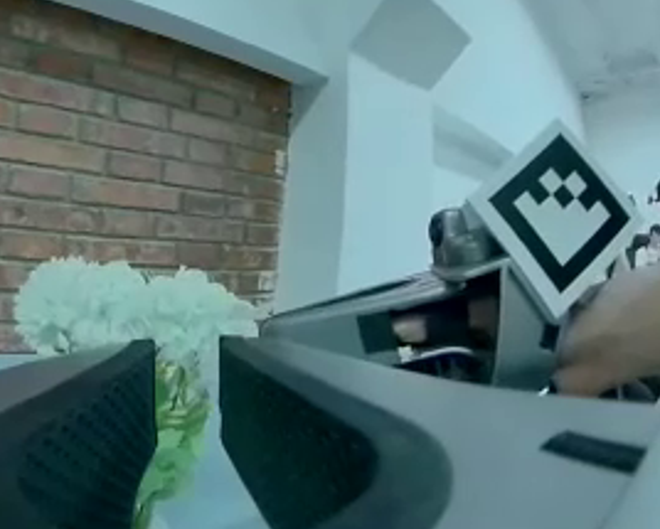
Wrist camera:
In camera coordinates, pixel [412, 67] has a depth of 1.00m.
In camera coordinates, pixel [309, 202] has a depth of 0.93m.
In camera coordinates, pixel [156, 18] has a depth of 0.52m.
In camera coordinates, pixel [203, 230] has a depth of 0.80m.
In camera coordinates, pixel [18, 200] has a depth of 0.48m.
